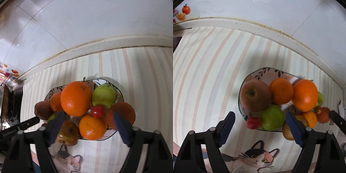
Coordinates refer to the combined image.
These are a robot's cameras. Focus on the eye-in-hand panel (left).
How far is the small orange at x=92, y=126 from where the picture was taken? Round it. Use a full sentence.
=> Seen from the camera, the small orange at x=92, y=126 lies at a depth of 6 in.
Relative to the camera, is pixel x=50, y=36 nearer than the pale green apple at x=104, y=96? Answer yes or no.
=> no
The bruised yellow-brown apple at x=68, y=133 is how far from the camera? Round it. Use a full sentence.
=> The bruised yellow-brown apple at x=68, y=133 appears at a camera distance of 6 in.
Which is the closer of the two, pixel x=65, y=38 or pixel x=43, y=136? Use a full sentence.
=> Looking at pixel x=65, y=38 and pixel x=43, y=136, what sits nearer the lens is pixel x=43, y=136.
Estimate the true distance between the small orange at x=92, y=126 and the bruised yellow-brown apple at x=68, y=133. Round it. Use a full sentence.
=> A string stretched from the small orange at x=92, y=126 to the bruised yellow-brown apple at x=68, y=133 would measure 2 in.
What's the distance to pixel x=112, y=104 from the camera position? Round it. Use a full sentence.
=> Judging by eye, pixel x=112, y=104 is 5 in from the camera.
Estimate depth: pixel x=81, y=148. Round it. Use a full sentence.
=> The depth of pixel x=81, y=148 is 8 in.
